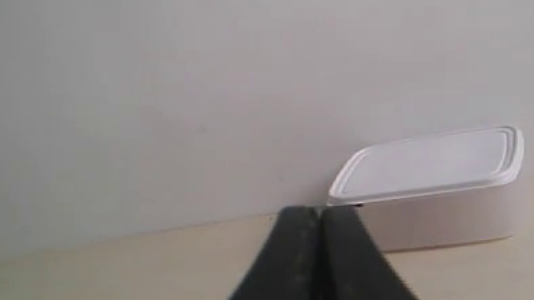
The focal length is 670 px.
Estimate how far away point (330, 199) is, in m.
0.68
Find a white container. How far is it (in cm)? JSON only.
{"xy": [437, 190], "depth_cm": 62.7}
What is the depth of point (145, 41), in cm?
82.8
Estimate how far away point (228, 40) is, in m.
0.80
